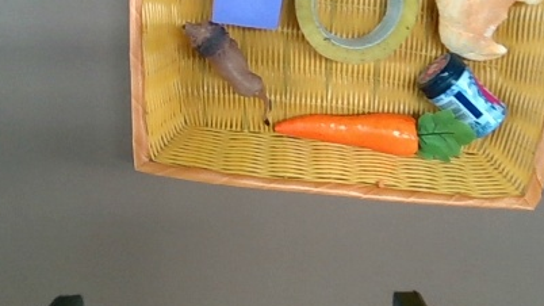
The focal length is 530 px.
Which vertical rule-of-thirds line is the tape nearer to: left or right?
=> right
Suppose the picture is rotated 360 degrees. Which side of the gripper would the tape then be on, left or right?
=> right
